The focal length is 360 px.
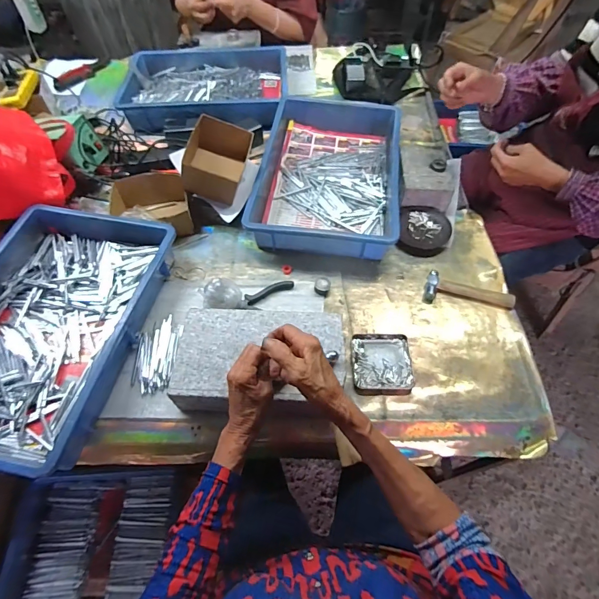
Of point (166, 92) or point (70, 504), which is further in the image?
point (166, 92)

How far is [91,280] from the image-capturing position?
2.226ft

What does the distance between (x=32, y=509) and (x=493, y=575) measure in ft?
2.665

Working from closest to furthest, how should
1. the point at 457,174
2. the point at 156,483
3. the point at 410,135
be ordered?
the point at 156,483 < the point at 457,174 < the point at 410,135

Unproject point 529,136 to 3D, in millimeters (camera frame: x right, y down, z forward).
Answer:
(540, -382, 846)

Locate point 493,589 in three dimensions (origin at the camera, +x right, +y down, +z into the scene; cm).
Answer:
(16.6, 24.8, 30.9)

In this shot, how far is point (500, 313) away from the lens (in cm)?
64.6

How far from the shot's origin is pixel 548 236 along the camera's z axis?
777mm

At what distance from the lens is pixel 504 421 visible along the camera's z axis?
1.833ft

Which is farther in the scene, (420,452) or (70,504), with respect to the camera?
(70,504)

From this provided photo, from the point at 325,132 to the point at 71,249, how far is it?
0.654m

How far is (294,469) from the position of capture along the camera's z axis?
40.43 inches

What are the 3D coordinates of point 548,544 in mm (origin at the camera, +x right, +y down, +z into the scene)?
(636, 626, 922)

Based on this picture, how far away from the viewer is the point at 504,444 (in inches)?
21.55

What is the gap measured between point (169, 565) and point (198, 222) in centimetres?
61.2

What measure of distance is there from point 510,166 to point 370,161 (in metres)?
0.298

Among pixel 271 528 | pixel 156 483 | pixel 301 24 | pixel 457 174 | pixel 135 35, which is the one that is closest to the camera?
pixel 271 528

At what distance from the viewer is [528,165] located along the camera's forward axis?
71.2 cm

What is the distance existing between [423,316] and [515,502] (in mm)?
704

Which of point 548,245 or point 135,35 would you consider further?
point 135,35

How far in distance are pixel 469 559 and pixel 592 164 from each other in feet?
2.486

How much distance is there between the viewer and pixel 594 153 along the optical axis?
0.699 metres

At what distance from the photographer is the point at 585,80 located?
2.378 feet
